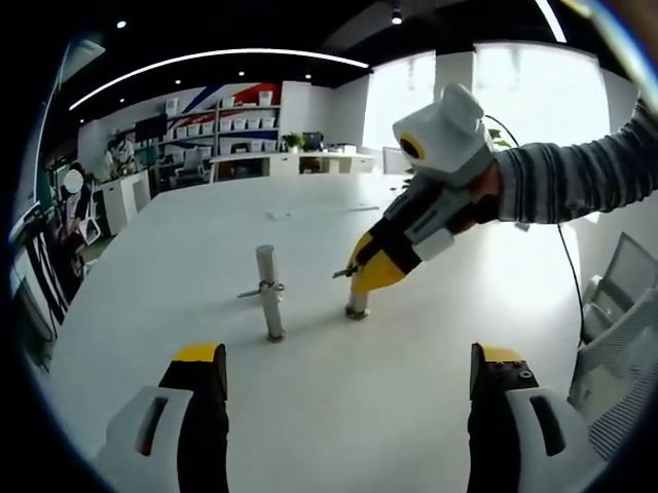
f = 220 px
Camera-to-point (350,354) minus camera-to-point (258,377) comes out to 0.03 metres.
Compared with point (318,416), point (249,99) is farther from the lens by 3.78 metres.
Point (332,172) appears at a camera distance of 3.55 metres.
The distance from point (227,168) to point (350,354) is 4.90 metres.
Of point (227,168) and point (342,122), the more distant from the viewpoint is point (342,122).
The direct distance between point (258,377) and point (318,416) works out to 0.06 metres.
